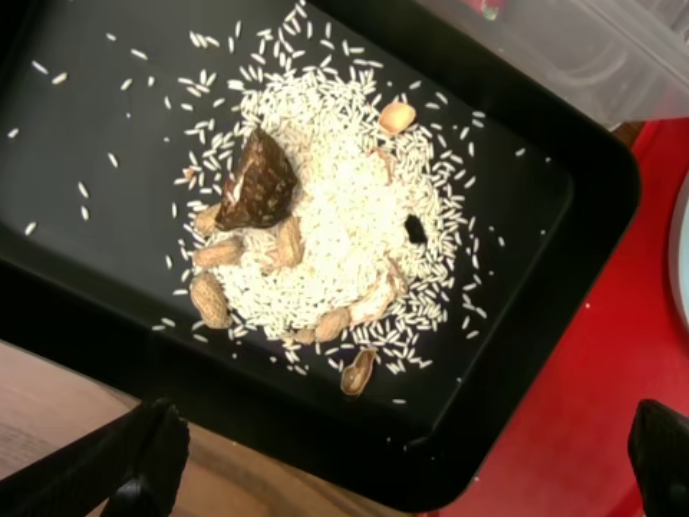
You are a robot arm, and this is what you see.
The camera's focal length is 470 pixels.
How deep is the black tray at (68, 287) relative to the fingertips, in the gripper's pointing direction?
A. 11.2cm B. 19.4cm
-> A
what sideways move puts the gripper in line with the black tray at (68, 287)?
A. right by 15.5cm B. left by 15.5cm
-> B
